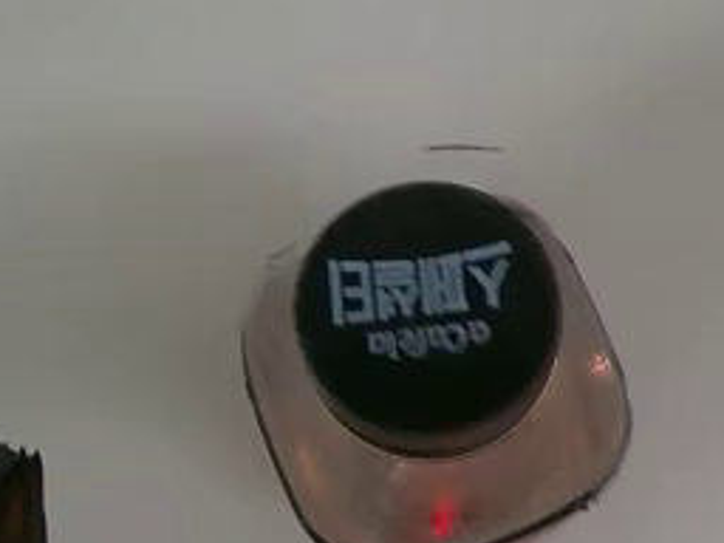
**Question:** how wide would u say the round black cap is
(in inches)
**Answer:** about 1.4 inches

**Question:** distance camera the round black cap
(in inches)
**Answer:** about 6.2 inches

